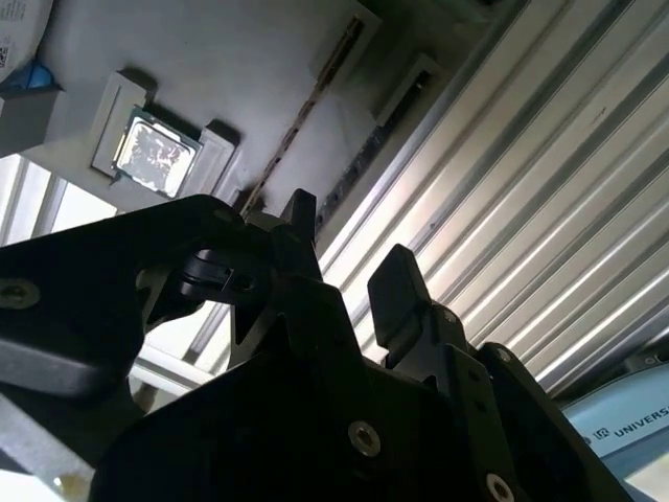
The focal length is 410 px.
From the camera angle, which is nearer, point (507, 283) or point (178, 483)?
point (178, 483)

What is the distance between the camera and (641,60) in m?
0.200

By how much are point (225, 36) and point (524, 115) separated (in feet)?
0.505

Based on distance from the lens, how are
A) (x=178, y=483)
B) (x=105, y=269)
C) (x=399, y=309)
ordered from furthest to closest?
(x=399, y=309)
(x=105, y=269)
(x=178, y=483)

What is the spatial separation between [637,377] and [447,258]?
145 mm

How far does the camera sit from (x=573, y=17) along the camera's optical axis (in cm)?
19.2

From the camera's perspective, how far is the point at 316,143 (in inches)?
8.40

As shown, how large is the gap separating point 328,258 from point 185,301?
164 mm

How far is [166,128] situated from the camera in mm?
202

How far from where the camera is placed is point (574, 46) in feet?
0.648

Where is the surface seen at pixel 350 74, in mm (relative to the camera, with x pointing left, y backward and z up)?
(-8, -198, 84)

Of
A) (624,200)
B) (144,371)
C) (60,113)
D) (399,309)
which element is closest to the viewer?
(399,309)

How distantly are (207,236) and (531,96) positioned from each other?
0.614 ft

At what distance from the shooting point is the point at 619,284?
0.853 feet

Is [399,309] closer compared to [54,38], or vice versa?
[399,309]

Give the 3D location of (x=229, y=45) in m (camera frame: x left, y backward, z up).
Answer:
(0.049, -0.193, 0.096)

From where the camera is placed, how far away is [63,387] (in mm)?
61

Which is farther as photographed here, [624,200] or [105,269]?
[624,200]

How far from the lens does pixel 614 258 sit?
9.90 inches

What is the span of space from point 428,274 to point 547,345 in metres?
0.105

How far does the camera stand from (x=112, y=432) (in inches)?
2.41

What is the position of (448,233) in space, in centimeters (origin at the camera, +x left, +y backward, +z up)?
(-6.9, -24.6, 1.0)

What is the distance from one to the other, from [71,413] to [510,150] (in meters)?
0.224
